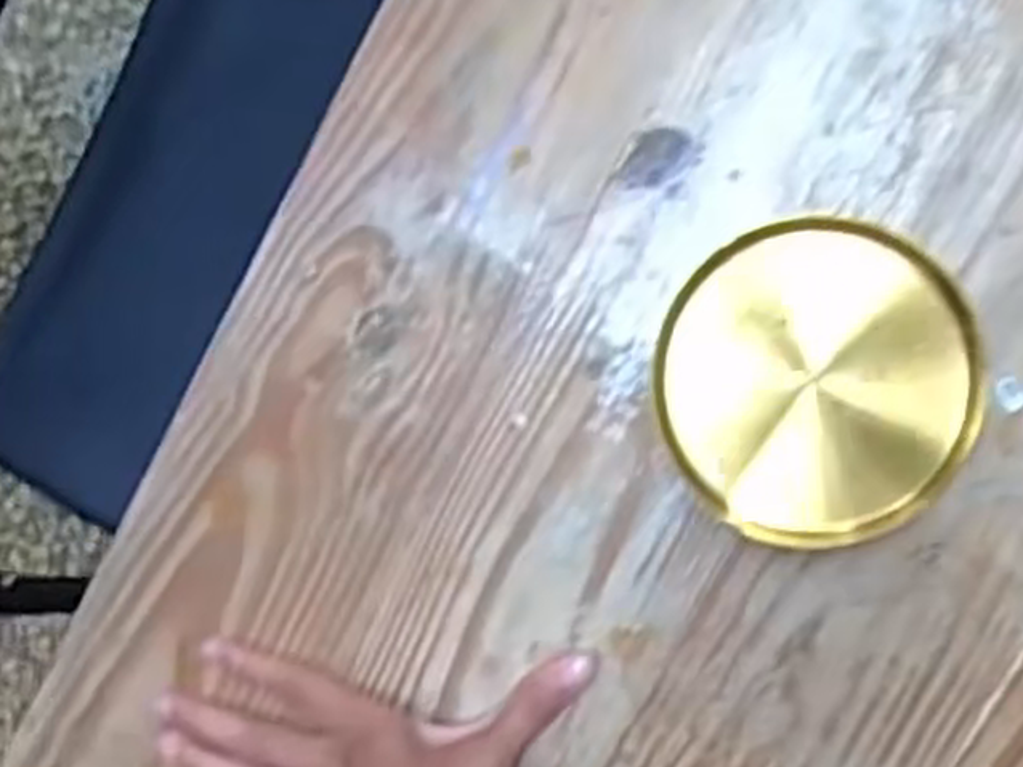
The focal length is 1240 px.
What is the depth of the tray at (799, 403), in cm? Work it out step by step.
Opposite edges: (652, 382), (985, 382)
True span ≈ 14.5 cm
Span in pixels = 985 − 652 = 333 px
Distance = focal length × true span / span in pixels = 1240 × 14.5 / 333 = 54.0 cm
